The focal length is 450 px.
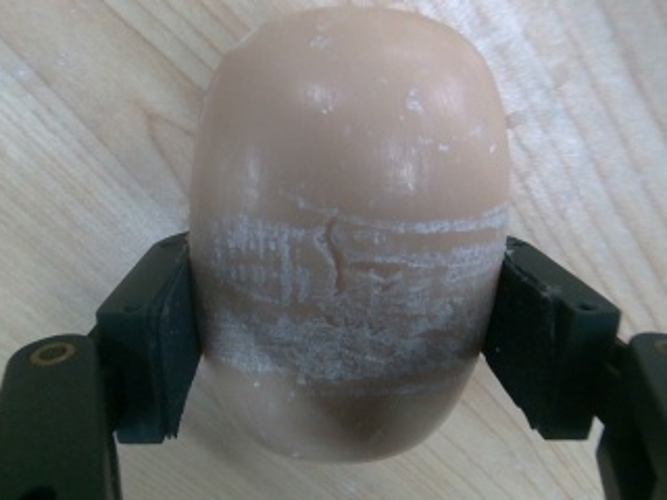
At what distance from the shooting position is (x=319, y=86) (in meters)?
0.063

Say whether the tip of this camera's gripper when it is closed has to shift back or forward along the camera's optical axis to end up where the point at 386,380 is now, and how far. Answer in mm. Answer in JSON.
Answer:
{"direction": "back", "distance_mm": 34}

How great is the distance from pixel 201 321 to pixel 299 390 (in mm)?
21

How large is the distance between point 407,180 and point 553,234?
0.196 feet

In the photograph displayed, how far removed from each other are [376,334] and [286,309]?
15 millimetres

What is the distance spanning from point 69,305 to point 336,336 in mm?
79

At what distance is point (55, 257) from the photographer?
0.356ft

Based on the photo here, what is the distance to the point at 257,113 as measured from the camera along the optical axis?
0.064 m

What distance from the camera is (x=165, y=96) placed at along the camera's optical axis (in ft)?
0.311

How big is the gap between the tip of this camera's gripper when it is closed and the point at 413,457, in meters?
0.065

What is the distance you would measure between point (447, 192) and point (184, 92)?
0.196 ft

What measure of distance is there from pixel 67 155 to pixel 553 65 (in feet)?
0.350

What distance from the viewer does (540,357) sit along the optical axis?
0.075 metres

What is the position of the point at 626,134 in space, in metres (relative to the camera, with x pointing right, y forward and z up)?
(0.064, 0.102, 0.025)

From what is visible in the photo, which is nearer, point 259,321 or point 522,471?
point 259,321

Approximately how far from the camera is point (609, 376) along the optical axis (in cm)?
7.0

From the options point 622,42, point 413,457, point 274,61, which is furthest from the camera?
point 413,457

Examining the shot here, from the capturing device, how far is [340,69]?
0.207 feet

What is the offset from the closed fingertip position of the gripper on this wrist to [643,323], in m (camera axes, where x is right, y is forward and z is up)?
(0.077, 0.008, -0.013)

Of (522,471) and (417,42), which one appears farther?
(522,471)

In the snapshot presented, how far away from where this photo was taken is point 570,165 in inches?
4.09

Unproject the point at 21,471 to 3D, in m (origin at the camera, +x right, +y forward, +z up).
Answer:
(-0.033, 0.047, -0.024)

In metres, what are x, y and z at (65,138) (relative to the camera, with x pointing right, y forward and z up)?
(-0.060, 0.097, 0.025)

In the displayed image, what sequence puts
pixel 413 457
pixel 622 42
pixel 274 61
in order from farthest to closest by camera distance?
pixel 413 457 > pixel 622 42 > pixel 274 61

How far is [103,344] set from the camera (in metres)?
0.065

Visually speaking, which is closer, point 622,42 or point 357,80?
point 357,80

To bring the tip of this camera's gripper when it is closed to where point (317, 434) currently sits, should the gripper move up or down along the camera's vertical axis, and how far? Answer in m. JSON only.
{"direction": "down", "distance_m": 0.027}
